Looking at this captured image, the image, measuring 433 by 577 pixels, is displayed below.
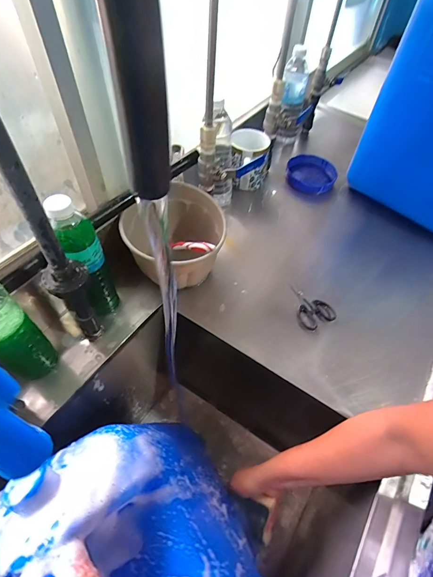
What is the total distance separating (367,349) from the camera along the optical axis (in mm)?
543

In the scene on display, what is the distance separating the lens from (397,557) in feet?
1.276

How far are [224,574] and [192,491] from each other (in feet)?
0.274

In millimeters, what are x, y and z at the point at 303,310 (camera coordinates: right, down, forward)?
(156, 40, 570)

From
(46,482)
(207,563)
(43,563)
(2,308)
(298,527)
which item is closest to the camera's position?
(43,563)

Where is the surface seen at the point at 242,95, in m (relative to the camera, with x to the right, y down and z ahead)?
(0.089, -0.630, 1.103)

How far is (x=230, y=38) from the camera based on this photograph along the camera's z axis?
0.975 metres

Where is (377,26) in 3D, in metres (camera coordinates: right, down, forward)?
(0.795, -1.280, 1.631)

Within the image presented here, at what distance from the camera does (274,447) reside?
74.5 cm

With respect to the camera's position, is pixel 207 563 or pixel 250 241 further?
pixel 250 241

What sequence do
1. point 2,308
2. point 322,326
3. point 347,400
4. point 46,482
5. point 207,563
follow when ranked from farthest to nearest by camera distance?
1. point 322,326
2. point 347,400
3. point 2,308
4. point 207,563
5. point 46,482

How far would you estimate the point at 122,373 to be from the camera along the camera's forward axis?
0.605 metres

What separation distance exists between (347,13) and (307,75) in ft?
1.746

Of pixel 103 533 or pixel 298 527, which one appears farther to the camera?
pixel 298 527

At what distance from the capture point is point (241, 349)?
0.525 metres

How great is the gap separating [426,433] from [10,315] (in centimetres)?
48.5

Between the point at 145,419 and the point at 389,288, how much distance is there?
625 mm

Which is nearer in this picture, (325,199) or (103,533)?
(103,533)

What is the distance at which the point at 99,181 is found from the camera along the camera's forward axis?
0.607m

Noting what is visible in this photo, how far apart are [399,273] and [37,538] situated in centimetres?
69.8

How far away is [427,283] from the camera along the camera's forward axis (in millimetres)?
637

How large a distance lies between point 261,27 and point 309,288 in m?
0.695

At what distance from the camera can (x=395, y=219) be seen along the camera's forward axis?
728mm
